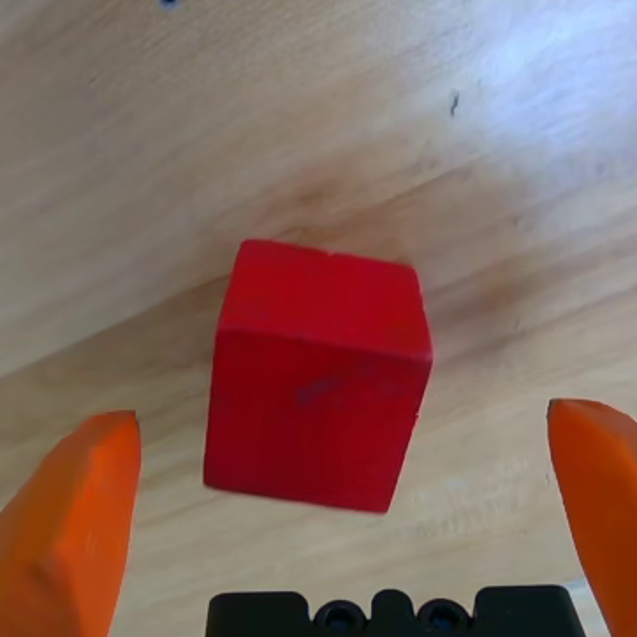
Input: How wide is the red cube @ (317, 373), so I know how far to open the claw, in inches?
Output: 1.5 inches or so.
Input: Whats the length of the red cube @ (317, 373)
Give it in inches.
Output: About 2.1 inches, I think.
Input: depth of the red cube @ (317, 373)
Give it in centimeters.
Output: I'd say 12.7 centimeters.
